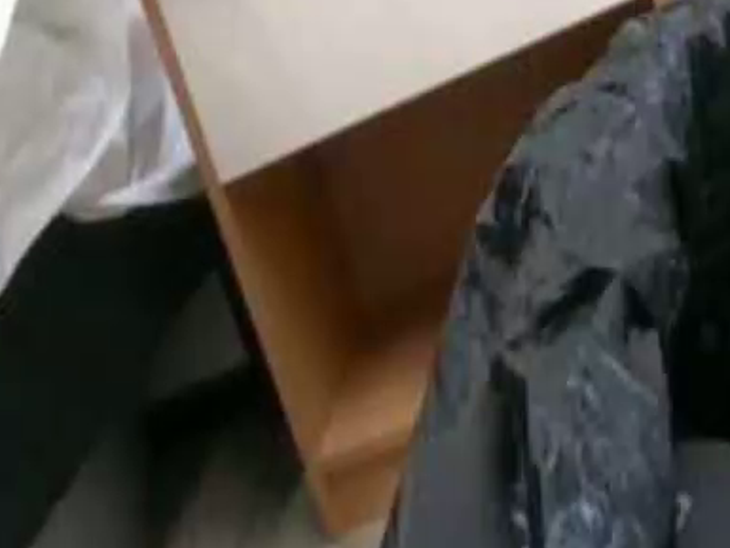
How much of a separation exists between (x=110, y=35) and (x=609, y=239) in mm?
588

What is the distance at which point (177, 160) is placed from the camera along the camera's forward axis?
85.6 cm

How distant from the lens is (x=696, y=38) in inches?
5.73

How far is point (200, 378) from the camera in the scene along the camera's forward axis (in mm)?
1233

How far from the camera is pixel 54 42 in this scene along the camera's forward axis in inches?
24.71

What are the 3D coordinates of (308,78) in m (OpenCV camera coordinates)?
(-0.042, -0.116, 0.774)

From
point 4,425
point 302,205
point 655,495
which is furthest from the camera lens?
point 302,205

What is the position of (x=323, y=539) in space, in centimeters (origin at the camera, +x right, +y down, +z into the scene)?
(-3.9, 19.5, 89.9)

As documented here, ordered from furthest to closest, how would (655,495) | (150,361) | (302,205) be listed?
(302,205) > (150,361) > (655,495)

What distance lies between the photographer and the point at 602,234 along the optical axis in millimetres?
117

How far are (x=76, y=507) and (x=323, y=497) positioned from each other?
218 mm

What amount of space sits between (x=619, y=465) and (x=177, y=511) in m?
1.03

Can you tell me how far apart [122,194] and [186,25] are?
11.5 centimetres

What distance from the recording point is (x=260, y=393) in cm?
122.8

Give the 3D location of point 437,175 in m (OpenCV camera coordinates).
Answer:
(0.089, -0.086, 1.115)

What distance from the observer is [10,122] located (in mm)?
592

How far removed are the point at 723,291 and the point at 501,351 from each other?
0.07m

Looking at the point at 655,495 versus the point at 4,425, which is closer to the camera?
the point at 655,495

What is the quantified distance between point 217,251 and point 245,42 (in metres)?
0.33

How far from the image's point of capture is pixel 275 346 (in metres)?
0.84

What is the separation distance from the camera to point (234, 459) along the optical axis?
1.12m
